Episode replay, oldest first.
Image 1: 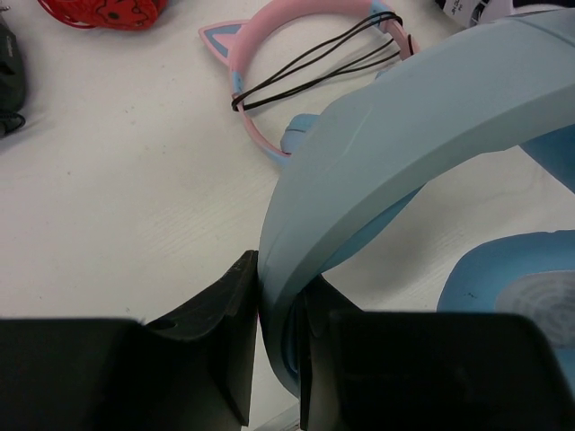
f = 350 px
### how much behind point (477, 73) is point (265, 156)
11.0 inches

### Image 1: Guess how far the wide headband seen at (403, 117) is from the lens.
3.2 inches

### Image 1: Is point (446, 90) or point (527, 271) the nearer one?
point (446, 90)

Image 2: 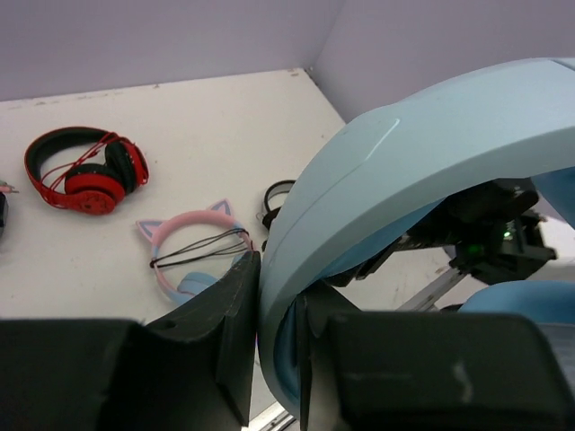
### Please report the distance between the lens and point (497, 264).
13.5 inches

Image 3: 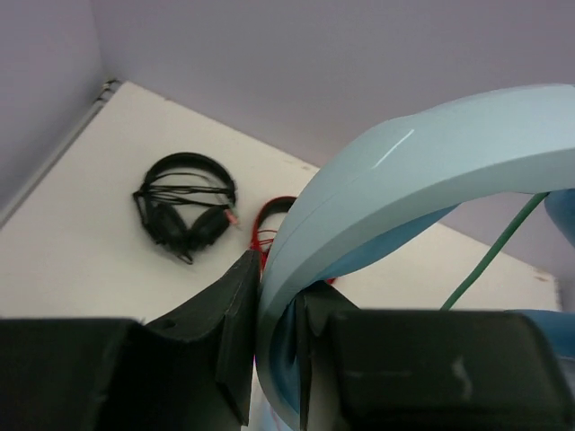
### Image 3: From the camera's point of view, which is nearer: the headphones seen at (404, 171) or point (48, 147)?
the headphones seen at (404, 171)

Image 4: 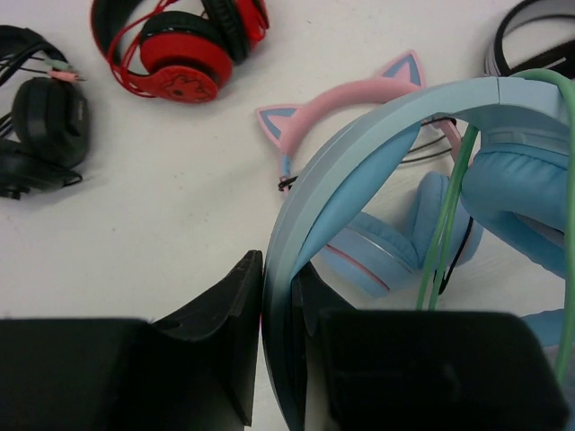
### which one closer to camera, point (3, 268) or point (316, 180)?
point (316, 180)

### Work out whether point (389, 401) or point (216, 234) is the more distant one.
point (216, 234)

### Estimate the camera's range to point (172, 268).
14.3 inches

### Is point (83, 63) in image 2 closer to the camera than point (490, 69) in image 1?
no

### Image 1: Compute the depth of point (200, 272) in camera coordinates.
14.0 inches

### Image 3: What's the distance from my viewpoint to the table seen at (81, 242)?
22.3 inches

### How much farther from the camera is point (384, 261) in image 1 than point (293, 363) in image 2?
9.1 inches

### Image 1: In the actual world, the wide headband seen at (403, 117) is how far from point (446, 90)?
0.4 inches

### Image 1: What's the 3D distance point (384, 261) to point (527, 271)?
7.0 inches

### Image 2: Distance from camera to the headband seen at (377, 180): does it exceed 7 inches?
no

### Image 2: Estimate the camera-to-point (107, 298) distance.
21.0 inches

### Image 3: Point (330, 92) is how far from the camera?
24.2 inches

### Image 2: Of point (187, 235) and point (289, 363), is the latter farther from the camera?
no

